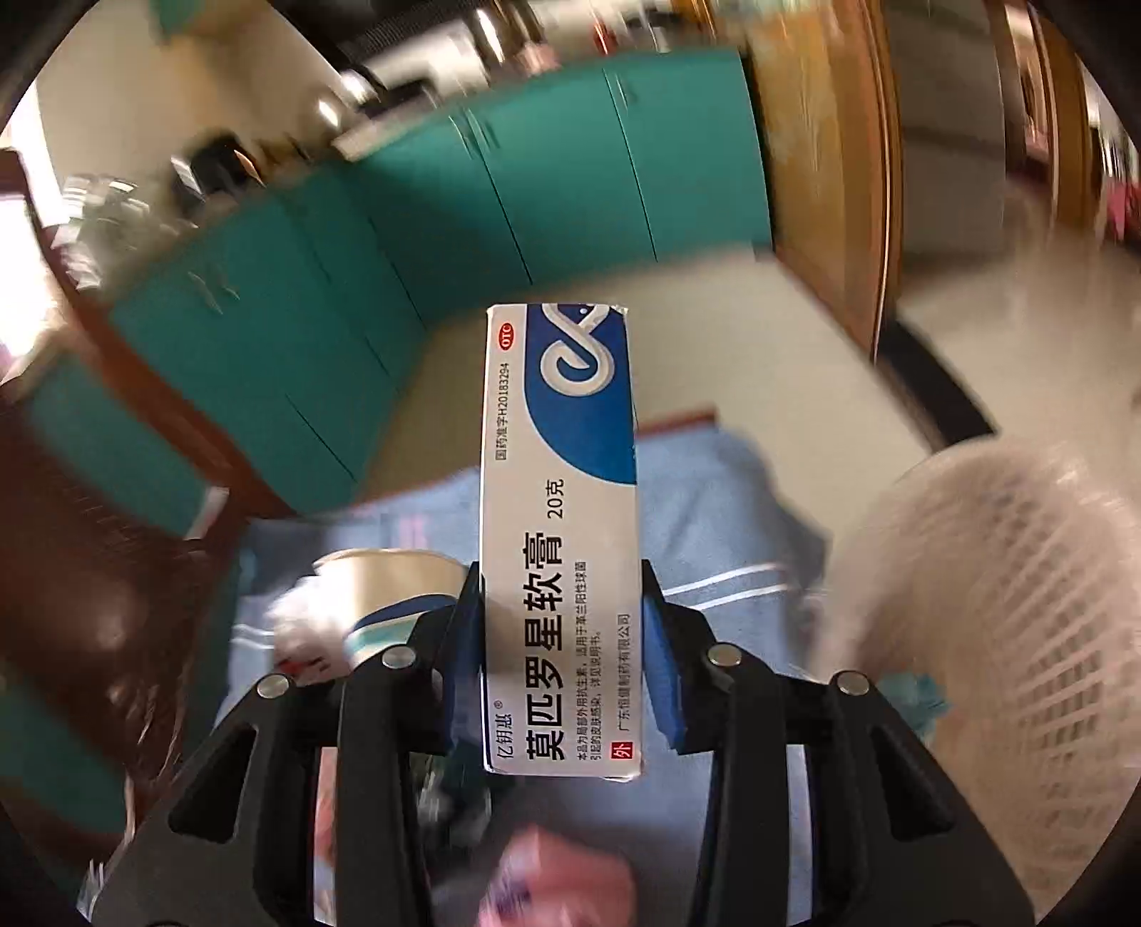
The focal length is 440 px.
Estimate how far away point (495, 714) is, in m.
0.096
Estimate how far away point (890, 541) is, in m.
0.163
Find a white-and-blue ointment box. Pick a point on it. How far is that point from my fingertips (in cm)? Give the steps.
Where the fingertips would meet: at (568, 583), depth ≈ 12.9 cm
White-and-blue ointment box: at (560, 543), depth ≈ 10.8 cm
Forward = object depth - fingertip depth = 10.8 - 12.9 = -2.1 cm
Right of the fingertips ≈ -0.2 cm
Down from the fingertips ≈ -1.6 cm
Total distance = √(forward² + right² + down²) = √((-2.1)² + (-0.2)² + (-1.6)²) = 2.6 cm
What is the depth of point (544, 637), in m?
0.102
